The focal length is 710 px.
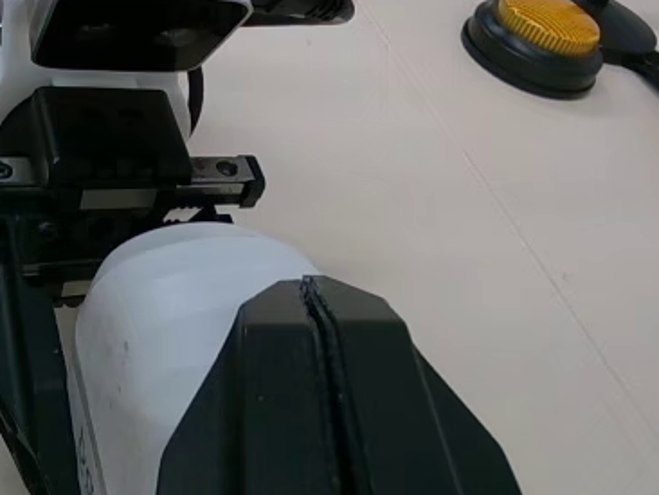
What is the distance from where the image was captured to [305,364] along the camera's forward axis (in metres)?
0.069

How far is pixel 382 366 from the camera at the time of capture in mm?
70

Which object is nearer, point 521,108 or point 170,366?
point 170,366

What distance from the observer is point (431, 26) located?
0.461 m

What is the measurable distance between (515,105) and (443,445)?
381 millimetres

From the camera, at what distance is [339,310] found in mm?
78

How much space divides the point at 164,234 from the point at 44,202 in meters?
0.045

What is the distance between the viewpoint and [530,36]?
1.376 ft

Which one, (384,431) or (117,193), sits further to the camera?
(117,193)

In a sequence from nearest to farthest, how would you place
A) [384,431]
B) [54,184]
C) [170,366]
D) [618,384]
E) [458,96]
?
[384,431] < [170,366] < [54,184] < [618,384] < [458,96]

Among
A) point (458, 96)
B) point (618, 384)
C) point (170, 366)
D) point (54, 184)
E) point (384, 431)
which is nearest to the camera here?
point (384, 431)

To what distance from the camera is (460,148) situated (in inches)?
14.13

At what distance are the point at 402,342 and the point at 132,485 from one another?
0.047 metres

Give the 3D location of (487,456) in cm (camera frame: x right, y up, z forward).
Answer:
(1.4, -1.9, 6.7)

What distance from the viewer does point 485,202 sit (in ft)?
1.084

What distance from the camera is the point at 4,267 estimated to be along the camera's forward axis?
14.3cm

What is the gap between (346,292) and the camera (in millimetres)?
86

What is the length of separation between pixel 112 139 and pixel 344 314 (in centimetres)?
9.7

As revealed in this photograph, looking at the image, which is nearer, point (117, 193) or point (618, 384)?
point (117, 193)

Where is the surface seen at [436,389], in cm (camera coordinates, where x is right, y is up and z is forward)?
(1.0, -1.4, 7.1)

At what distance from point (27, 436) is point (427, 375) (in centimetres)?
8.5

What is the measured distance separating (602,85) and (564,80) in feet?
0.211

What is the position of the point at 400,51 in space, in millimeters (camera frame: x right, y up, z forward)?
(40, 115, 419)
